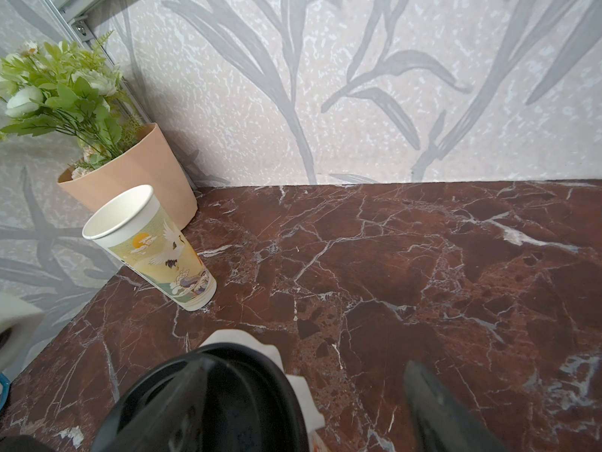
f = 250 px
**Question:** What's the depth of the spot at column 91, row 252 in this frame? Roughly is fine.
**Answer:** 56 centimeters.

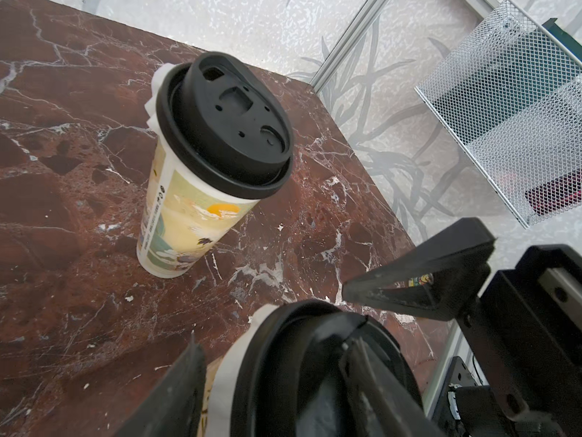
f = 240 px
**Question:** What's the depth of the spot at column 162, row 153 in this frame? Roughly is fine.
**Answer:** 14 centimeters.

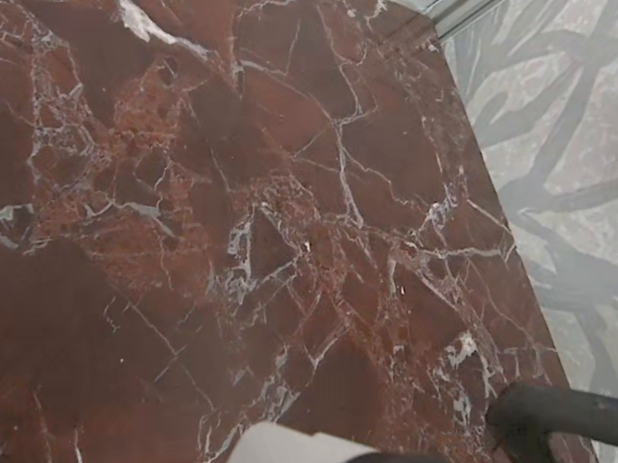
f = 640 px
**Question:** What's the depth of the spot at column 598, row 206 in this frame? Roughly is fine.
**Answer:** 71 centimeters.

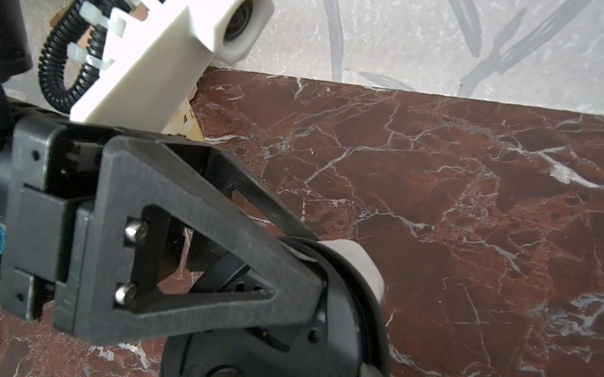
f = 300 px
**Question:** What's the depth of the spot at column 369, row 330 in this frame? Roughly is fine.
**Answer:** 10 centimeters.

